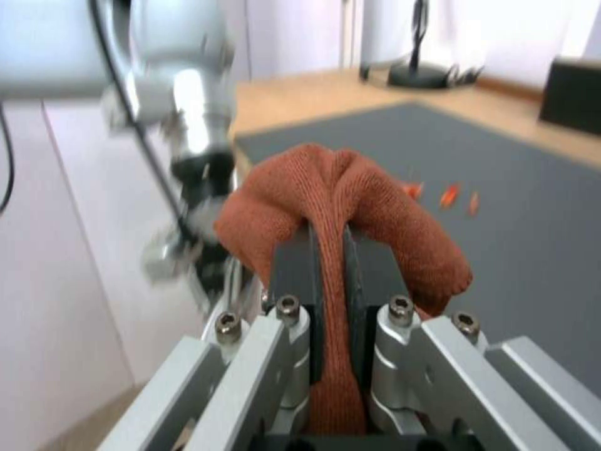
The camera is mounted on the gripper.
viewer distance to pixel <479, 282>	250 mm.
direct distance pixel <369, 50>–pixel <565, 110>	717 mm.
farthest of pixel <565, 110> and pixel <295, 66>	Pixel <295, 66>.
